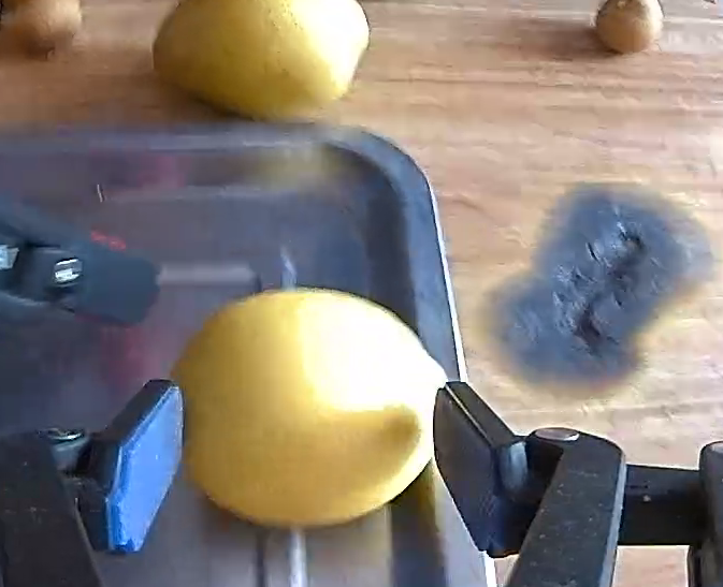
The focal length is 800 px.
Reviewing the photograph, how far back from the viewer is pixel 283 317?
15.0 centimetres

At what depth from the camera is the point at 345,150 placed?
0.26m

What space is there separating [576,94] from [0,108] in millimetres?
221

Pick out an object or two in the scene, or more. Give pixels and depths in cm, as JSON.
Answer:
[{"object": "counter", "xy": [675, 113], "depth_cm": 29.4}, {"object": "lemon", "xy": [306, 408], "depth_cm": 14.8}, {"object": "yellow pear-shaped fruit", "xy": [263, 38], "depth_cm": 24.5}]

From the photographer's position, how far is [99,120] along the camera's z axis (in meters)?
0.28

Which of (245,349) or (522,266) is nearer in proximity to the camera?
(245,349)

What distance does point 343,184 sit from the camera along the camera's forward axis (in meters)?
0.26

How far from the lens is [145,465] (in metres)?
0.12

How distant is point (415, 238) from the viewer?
23.7cm

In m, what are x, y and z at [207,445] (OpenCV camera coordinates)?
(-0.030, 0.030, 0.154)

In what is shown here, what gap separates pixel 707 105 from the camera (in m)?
0.30

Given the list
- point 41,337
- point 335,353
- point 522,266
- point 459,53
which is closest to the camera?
point 335,353

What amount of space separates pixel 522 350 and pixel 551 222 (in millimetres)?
51

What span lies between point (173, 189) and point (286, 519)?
12.9cm

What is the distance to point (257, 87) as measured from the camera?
253 millimetres

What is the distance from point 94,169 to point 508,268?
0.450 ft

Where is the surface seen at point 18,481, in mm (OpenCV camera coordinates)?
(-38, 22, 82)
